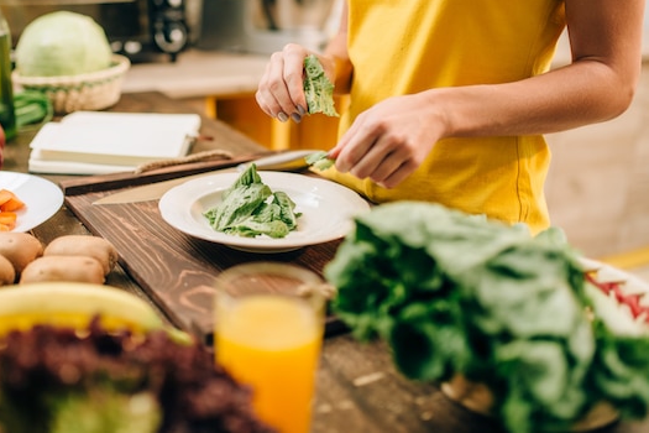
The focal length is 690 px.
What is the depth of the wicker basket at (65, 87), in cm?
189.6
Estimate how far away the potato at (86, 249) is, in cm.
91.5
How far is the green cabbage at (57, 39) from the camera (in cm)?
191.7
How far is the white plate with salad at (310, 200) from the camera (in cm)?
112.5
